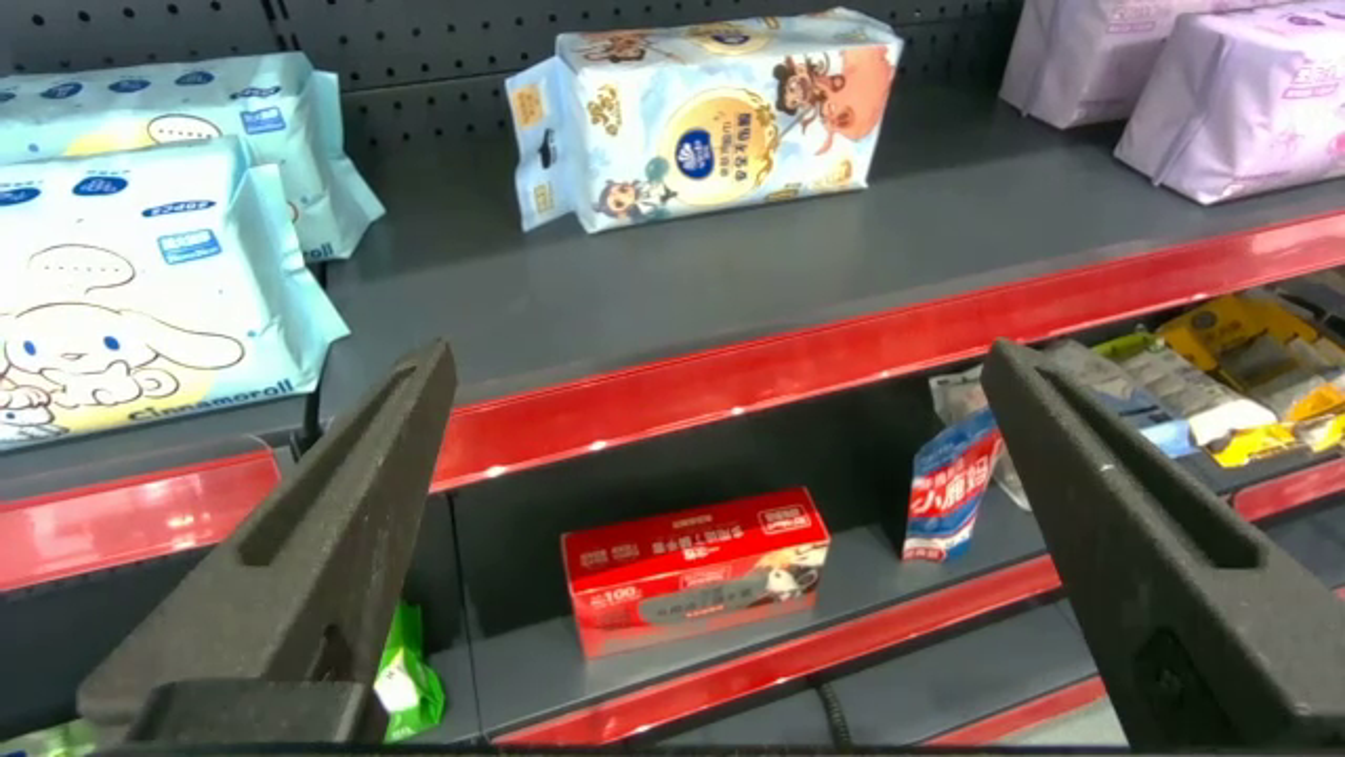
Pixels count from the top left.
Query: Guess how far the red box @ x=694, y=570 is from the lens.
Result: I'd estimate 24.2 inches.
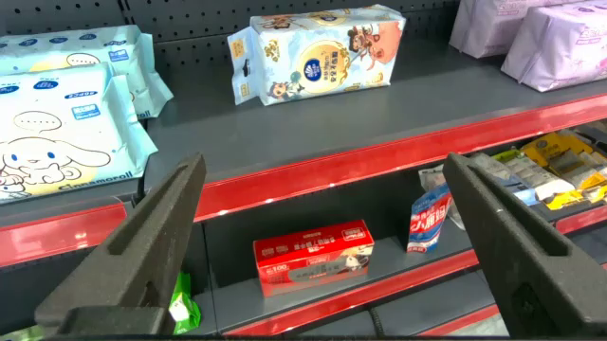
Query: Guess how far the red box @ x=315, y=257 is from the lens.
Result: I'd estimate 24.3 inches.
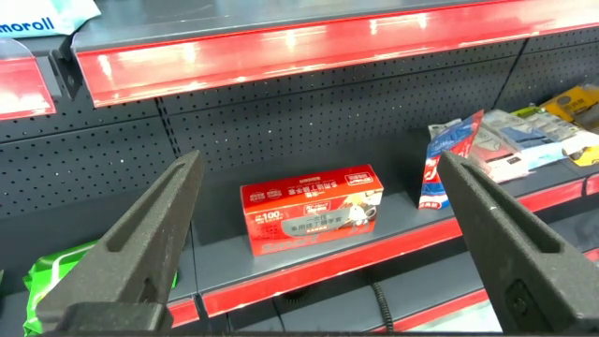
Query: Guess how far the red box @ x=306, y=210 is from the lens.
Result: I'd estimate 20.3 inches.
